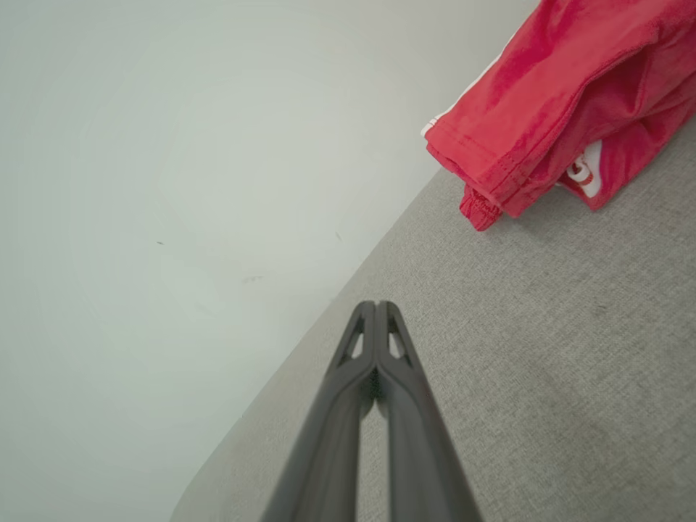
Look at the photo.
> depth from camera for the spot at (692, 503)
100 millimetres
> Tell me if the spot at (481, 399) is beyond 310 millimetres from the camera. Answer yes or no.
no
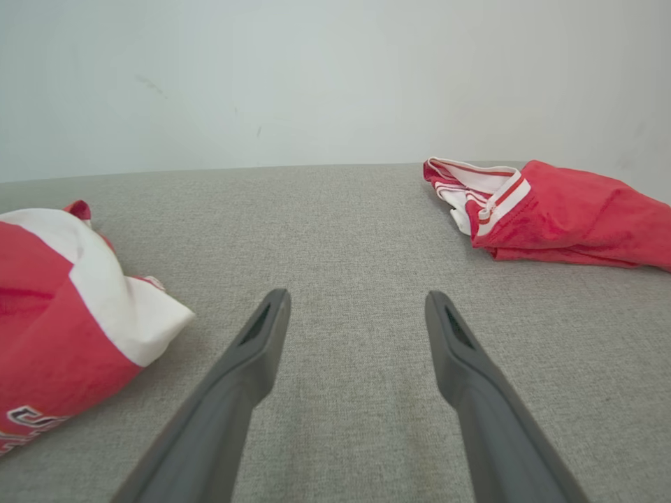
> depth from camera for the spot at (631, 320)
204 millimetres
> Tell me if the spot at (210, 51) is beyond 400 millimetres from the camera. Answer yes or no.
yes
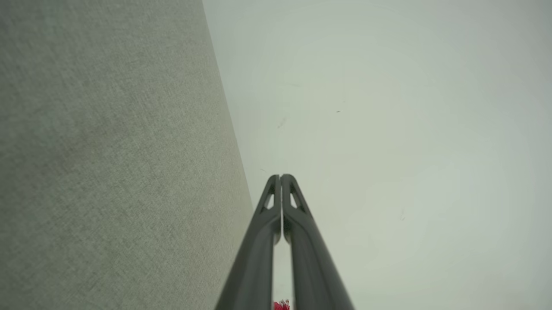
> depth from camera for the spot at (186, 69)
226 millimetres
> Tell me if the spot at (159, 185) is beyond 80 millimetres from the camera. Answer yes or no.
yes
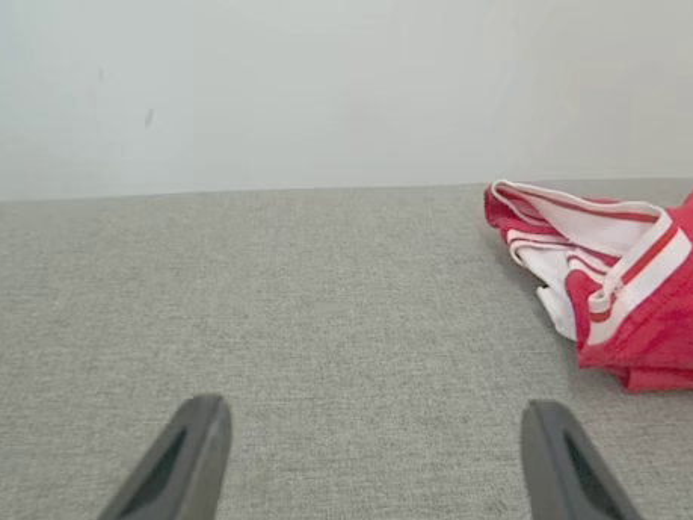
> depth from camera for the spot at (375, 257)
357 millimetres
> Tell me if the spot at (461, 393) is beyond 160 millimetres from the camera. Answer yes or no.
yes
